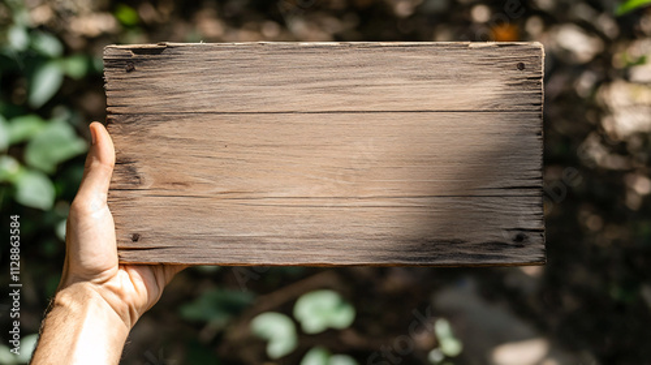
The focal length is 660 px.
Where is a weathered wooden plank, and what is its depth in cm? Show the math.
Location: (328, 153)
Opposite edges: (117, 153), (539, 157)
Size in pixels = sqrt((539 - 117)**2 + (157 - 153)**2) = 422 px
Physical size ~ 36.5 cm
Distance from the camera = focal length * physical size / size in pixels = 660 * 36.5 / 422 = 57.1 cm
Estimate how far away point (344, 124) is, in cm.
57.6
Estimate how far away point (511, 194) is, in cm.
57.0
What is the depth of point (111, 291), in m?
0.602
